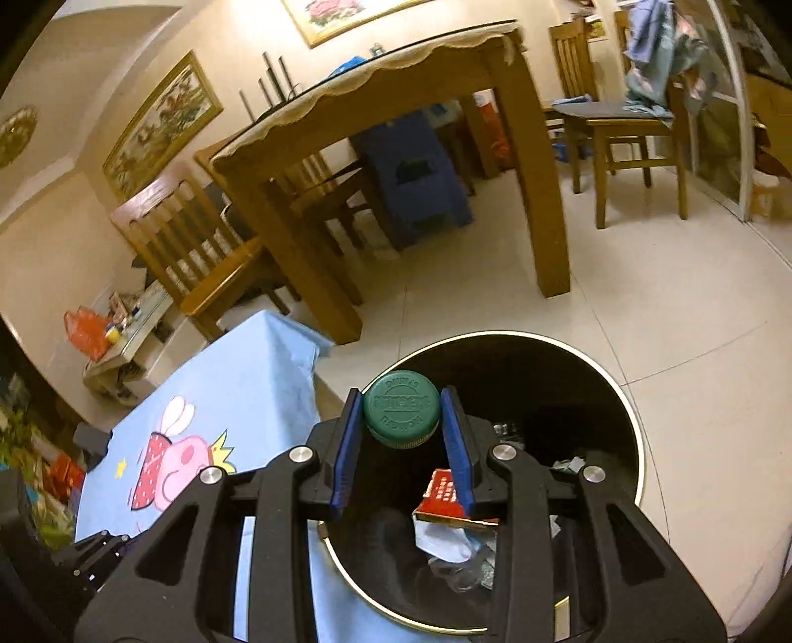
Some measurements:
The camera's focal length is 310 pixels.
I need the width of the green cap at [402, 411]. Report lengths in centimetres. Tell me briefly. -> Roughly 2.9 cm.
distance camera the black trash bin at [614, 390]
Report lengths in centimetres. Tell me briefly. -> That's 17.5 cm.
